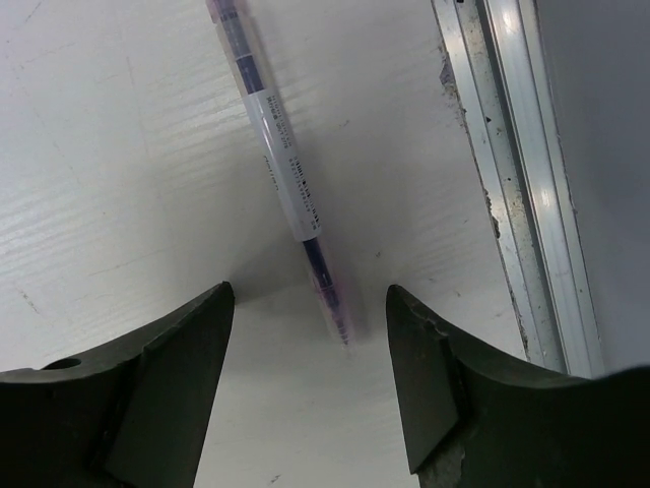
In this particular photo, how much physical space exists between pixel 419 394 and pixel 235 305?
7.9 centimetres

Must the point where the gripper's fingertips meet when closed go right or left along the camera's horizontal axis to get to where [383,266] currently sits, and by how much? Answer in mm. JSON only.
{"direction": "right", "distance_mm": 28}

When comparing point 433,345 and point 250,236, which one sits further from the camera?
point 250,236

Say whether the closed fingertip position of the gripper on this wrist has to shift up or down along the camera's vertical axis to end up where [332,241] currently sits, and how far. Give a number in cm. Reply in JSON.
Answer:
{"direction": "up", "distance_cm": 2.0}

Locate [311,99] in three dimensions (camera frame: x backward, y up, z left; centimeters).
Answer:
(-12.5, 4.7, 0.4)

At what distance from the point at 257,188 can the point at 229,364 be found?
7.5cm

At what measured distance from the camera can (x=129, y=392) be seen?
0.237 feet

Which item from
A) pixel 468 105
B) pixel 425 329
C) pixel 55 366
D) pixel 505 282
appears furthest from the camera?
pixel 505 282

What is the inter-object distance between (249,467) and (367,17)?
0.190m

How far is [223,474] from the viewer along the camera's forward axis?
0.187m

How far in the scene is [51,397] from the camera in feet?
0.168

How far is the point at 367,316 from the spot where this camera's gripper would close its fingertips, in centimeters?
2.5

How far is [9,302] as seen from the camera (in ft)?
0.499

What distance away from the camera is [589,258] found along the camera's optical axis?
14.4 centimetres

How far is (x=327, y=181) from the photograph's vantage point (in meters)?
0.135

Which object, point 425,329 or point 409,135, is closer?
point 425,329

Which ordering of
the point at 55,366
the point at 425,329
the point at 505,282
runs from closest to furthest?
1. the point at 55,366
2. the point at 425,329
3. the point at 505,282

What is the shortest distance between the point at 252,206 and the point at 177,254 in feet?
0.111

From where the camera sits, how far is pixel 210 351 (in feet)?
0.408

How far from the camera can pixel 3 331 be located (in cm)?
15.7

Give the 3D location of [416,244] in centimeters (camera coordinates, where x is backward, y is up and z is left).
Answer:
(-14.4, 0.2, -3.3)

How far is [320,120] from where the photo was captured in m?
0.128

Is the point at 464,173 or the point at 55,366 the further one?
the point at 464,173

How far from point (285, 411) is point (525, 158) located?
0.138 metres

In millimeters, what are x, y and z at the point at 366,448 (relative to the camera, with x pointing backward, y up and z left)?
(-181, -91, -19)

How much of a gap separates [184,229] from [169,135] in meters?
0.032

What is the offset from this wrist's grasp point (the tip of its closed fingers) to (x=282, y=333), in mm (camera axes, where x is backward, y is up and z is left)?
(-8, -17, 10)
